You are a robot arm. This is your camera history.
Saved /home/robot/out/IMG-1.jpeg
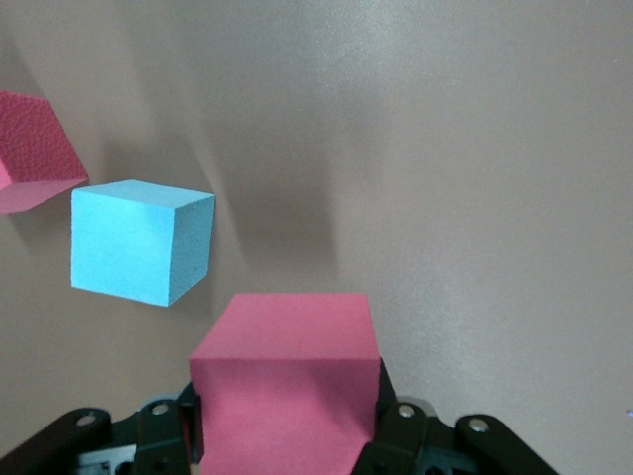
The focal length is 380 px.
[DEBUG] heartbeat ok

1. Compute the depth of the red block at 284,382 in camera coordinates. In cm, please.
12.2 cm
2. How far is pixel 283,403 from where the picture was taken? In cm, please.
12.3 cm
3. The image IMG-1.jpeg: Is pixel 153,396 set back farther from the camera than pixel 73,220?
yes
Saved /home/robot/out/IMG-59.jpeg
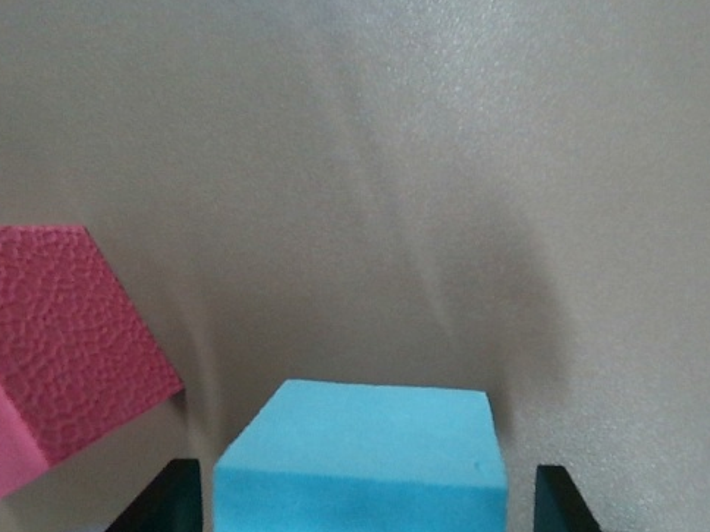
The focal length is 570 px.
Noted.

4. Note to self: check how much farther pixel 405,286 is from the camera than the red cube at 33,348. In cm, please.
3.4 cm
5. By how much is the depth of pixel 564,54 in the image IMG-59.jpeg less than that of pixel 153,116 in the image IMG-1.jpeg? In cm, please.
10.0 cm
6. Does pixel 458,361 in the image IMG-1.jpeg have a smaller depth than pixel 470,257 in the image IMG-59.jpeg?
no
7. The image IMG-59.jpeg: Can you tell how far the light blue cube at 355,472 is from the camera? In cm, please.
11.7 cm
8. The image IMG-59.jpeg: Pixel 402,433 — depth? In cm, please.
13.8 cm
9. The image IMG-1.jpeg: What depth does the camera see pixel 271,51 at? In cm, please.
24.0 cm
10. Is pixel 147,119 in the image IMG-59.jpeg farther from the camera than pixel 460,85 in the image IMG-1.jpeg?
no
